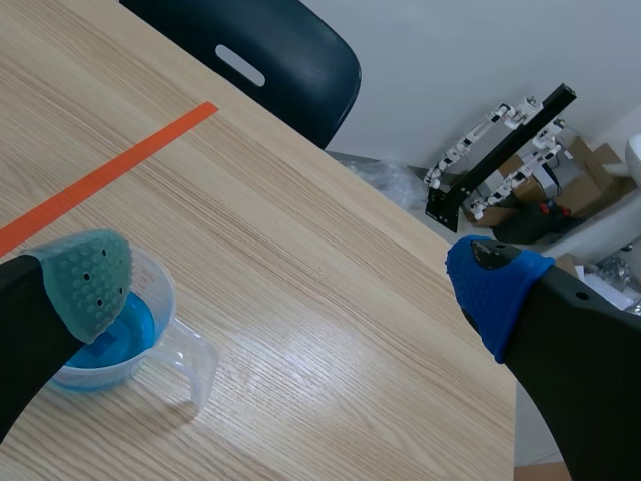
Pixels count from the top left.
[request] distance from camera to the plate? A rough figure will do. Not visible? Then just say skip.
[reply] skip
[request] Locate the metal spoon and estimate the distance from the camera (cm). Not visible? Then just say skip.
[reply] skip
[request] I'd like the distance from the camera to the spot at (x=400, y=435). A rough figure will do.
[reply] Roughly 39 centimeters.
[request] How far apart are the spot at (x=27, y=140) and the blue cup @ (x=145, y=325) in real space, point to point? A rough figure will do. Not visible? Then just say skip.
[reply] Roughly 23 centimeters.
